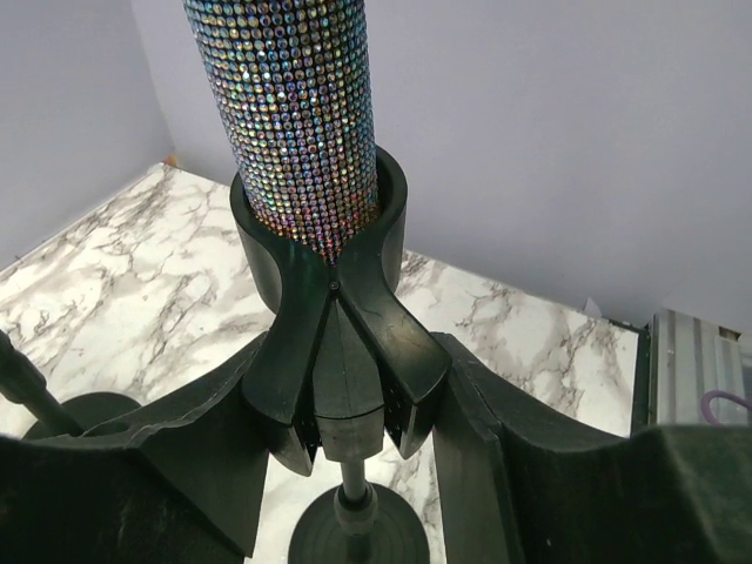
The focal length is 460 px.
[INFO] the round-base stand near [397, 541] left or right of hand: right
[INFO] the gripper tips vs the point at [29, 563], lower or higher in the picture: higher
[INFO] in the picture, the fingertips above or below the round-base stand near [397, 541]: above
